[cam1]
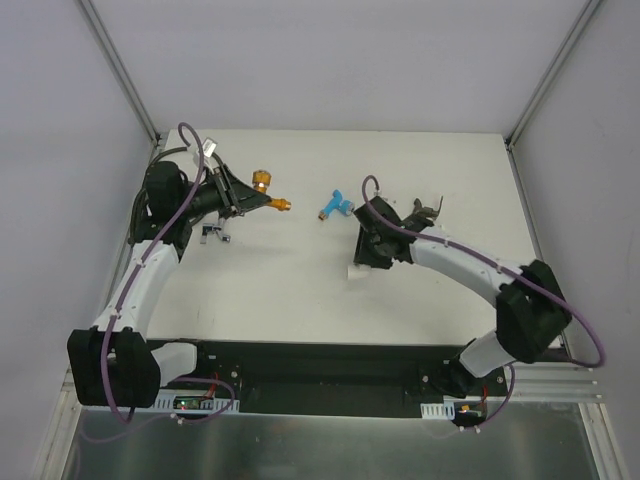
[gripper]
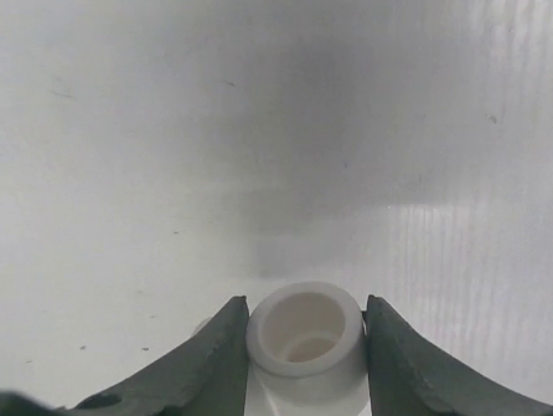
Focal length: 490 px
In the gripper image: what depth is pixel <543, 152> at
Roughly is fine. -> 16 centimetres
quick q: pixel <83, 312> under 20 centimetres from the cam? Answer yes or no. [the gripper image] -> No
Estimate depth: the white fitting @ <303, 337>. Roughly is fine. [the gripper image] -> 14 centimetres
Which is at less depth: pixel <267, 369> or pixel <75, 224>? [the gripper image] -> Pixel <267, 369>
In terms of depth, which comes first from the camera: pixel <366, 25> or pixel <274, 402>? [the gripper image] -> Pixel <274, 402>
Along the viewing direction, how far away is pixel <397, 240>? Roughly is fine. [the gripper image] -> 18 centimetres
